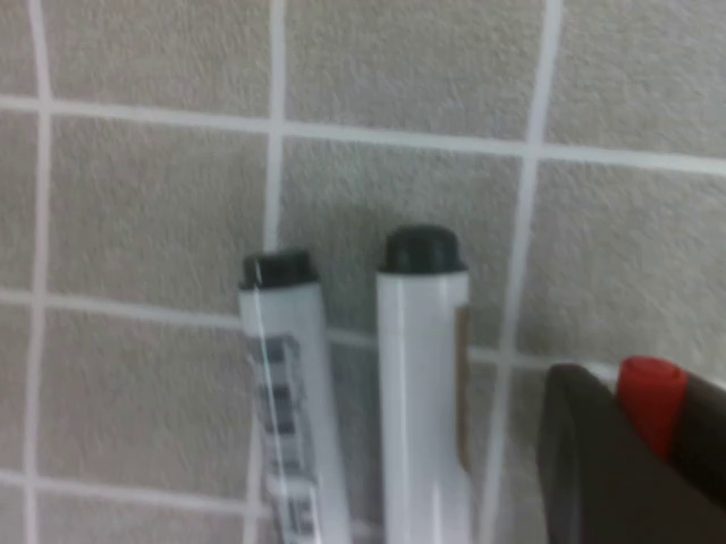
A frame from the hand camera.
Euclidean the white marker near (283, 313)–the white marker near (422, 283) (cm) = 2.6
